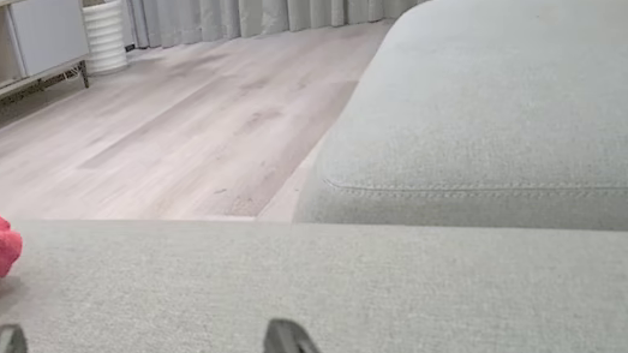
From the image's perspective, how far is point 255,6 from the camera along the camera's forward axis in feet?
12.510

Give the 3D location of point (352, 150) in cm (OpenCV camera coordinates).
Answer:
(3.6, -2.4, 65.2)

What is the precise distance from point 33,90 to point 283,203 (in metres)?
2.369

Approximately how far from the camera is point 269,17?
12.528 feet

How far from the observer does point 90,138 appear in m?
2.095

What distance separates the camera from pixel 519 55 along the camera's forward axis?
834 mm

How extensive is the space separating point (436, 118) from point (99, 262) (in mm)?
404

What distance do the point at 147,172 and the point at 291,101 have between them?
0.706 metres

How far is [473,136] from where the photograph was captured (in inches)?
24.40

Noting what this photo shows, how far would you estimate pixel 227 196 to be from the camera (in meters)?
1.488

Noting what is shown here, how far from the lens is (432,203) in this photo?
57.0 cm

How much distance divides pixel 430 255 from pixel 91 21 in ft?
10.428

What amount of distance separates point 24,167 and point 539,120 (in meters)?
1.688

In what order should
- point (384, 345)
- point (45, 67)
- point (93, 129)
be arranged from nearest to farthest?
point (384, 345) → point (93, 129) → point (45, 67)

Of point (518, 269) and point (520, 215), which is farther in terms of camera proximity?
point (520, 215)

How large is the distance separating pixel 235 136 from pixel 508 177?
1.421 m

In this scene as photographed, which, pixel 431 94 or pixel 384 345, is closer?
pixel 384 345

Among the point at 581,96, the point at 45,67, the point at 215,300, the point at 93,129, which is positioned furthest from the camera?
the point at 45,67

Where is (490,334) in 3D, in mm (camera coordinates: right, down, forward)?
(74, 68, 276)

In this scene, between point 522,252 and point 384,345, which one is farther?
point 522,252

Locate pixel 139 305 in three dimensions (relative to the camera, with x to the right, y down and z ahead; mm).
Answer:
(-92, 68, 310)

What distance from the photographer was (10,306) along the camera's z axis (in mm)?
317

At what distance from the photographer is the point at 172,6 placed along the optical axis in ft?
12.852
